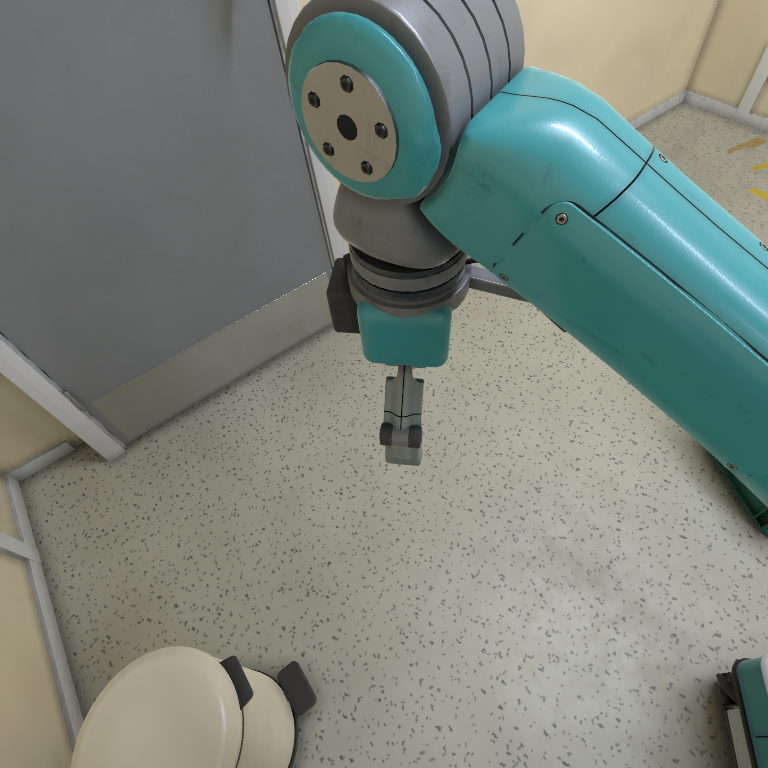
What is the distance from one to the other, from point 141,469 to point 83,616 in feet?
1.27

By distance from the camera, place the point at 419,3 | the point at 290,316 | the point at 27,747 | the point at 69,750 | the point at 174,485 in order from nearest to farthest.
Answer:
1. the point at 419,3
2. the point at 27,747
3. the point at 69,750
4. the point at 174,485
5. the point at 290,316

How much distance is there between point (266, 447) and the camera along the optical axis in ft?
4.60

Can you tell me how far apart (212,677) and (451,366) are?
1.02m

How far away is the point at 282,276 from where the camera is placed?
139.7 centimetres

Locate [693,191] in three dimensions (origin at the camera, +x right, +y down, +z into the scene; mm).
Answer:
(108, -67, 171)

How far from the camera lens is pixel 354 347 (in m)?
1.59

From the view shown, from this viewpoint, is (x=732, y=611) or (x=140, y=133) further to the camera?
(x=732, y=611)

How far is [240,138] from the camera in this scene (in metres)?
1.08

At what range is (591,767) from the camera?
3.034 ft

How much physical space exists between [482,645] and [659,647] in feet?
1.20

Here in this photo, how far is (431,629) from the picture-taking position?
108.8cm

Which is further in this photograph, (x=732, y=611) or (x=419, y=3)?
(x=732, y=611)

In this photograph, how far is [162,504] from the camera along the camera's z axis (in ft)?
4.37

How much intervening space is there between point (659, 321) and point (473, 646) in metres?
1.07

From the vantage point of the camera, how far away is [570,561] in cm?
114.2

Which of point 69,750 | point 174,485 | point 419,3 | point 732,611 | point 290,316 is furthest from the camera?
point 290,316

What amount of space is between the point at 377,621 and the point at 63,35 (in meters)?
1.26

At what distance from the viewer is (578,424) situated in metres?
1.35

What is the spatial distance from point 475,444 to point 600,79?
1508 millimetres

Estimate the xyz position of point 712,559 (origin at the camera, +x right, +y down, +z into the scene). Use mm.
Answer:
(748, 400, 1114)

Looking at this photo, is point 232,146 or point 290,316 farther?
point 290,316

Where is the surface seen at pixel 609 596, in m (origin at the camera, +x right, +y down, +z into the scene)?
(0.503, 0.474, 1.091)
